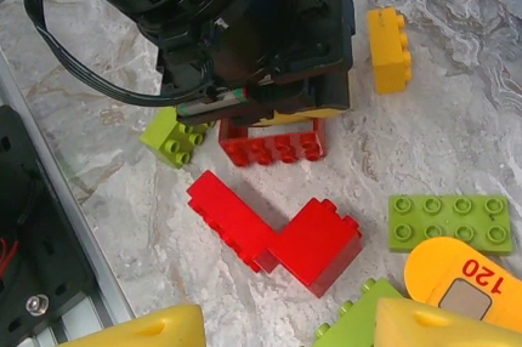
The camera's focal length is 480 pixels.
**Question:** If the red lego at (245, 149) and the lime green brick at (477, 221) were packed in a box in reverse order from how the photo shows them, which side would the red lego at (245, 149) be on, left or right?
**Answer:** right

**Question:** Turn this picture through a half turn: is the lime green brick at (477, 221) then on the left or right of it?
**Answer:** left

